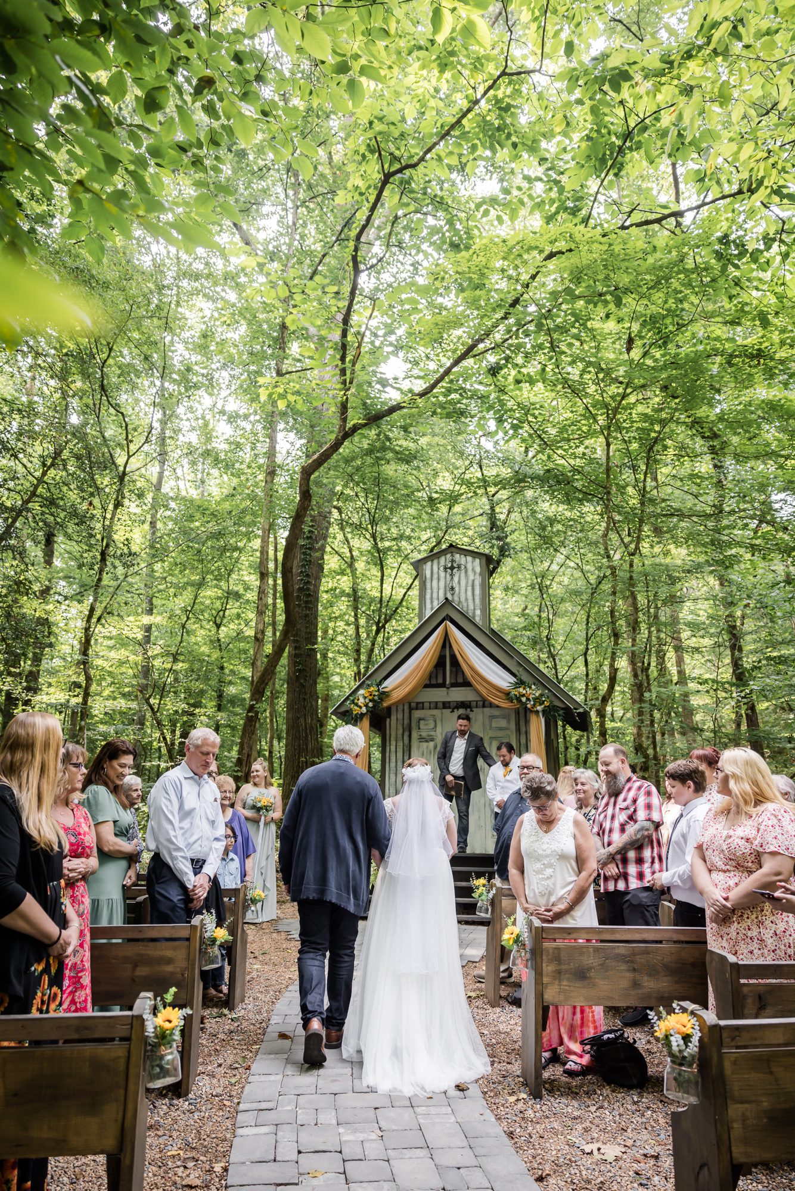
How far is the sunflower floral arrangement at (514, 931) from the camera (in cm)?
510.5
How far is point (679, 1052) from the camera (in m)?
2.701
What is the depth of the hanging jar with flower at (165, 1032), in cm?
274.4
